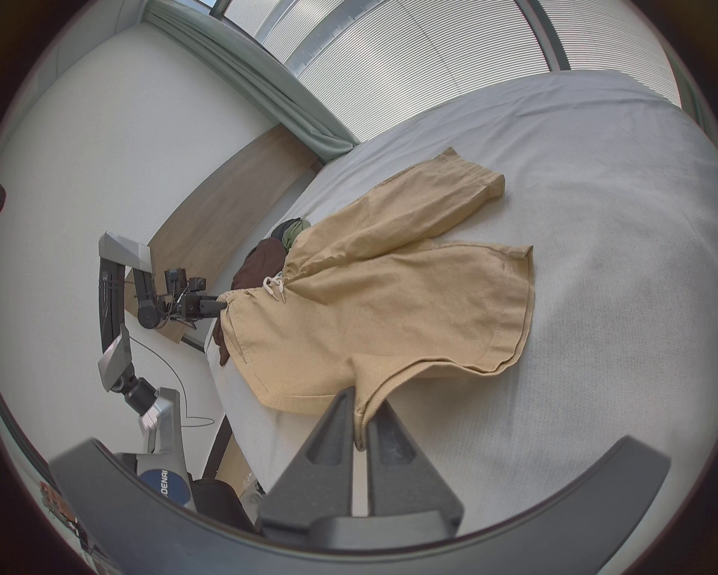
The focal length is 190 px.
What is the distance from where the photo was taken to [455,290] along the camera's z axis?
17.3 cm

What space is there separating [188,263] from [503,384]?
1155 mm

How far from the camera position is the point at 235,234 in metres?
0.92

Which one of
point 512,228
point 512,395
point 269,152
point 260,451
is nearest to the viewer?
point 512,395

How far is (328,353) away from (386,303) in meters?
0.09

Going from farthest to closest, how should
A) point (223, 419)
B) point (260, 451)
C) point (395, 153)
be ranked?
1. point (223, 419)
2. point (395, 153)
3. point (260, 451)

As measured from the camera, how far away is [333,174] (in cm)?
89.7

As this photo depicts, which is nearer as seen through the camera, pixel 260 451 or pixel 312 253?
pixel 260 451

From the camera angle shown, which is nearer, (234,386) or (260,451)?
(260,451)

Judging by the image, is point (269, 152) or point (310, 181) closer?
point (269, 152)

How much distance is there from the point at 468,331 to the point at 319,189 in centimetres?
87.6

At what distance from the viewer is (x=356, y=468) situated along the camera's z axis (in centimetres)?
13.4

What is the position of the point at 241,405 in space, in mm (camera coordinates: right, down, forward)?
(-221, 221, 300)

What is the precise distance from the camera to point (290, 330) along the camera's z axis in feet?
0.95

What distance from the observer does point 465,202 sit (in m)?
0.20

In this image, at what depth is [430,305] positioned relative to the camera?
184 mm

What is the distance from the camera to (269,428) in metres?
0.22

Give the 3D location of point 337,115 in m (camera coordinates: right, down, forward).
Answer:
(-0.130, -1.142, 1.017)

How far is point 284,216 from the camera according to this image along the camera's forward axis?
962mm

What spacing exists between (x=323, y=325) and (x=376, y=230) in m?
0.15

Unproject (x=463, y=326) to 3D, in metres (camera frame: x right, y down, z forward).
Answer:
(0.091, 0.033, 0.151)

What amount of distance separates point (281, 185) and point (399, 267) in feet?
3.95

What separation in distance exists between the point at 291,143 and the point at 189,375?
1.59 metres
